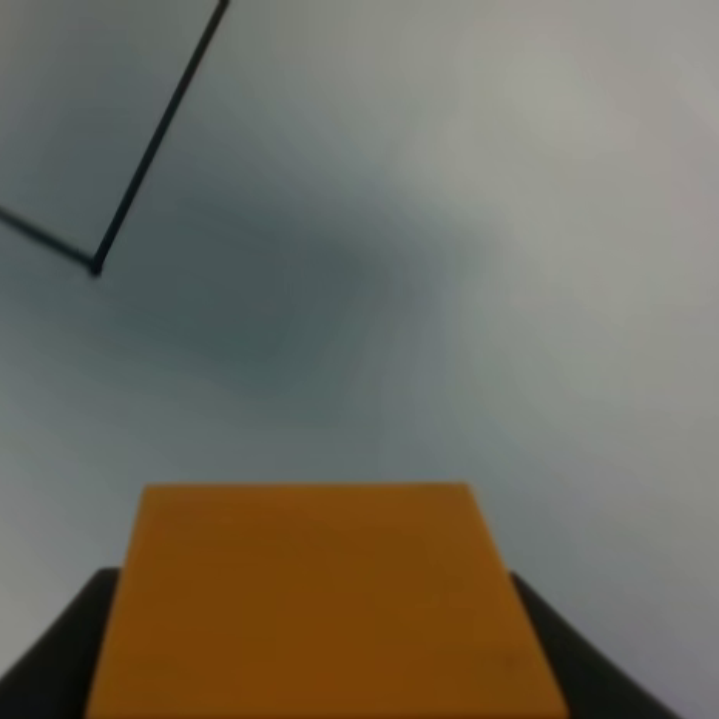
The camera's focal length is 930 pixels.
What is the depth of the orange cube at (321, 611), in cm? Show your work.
True size ≈ 4.3 cm
Endpoints: (111, 611), (525, 611)
Size in pixels = 525 - 111 = 414 px
Depth = focal length × true size / size in pixels = 930 × 4.3 / 414 = 9.7 cm
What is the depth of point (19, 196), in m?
0.214
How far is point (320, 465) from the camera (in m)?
0.231
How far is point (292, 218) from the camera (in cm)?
21.2
